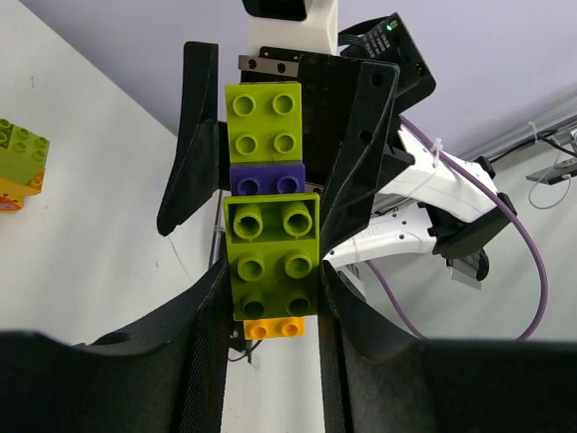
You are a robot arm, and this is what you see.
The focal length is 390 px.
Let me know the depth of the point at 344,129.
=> That's 8.9 inches.
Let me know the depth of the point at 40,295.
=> That's 15.5 inches.
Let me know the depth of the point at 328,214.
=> That's 7.9 inches.
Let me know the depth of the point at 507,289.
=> That's 55.9 inches.
